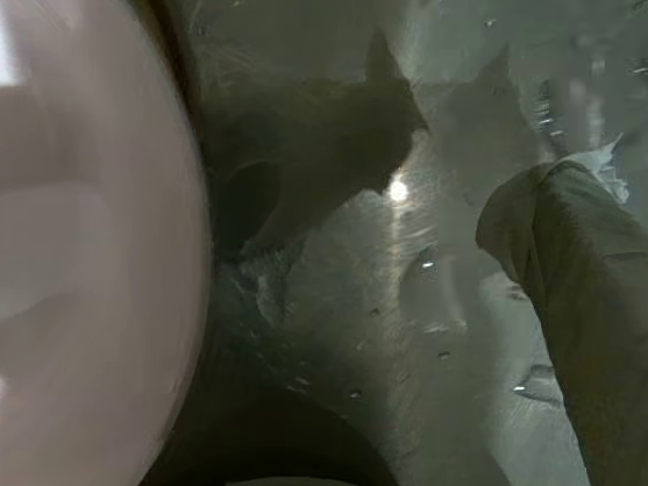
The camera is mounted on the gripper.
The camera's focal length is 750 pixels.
Question: Tell me how far into the scene the point at (x=379, y=115) sits, measured from the camera. Measure in metres. Use a full sentence.
Answer: The depth of the point at (x=379, y=115) is 0.149 metres.

Question: What distance is there between the point at (x=165, y=27) and the point at (x=191, y=48), in metres? Use a full sentence.
Answer: The point at (x=191, y=48) lies at a distance from the point at (x=165, y=27) of about 0.006 metres.

Question: What's the z-distance of the point at (x=317, y=461) from the camera, in metres? Use a full sentence.
Answer: The camera sees the point at (x=317, y=461) at a depth of 0.170 metres.

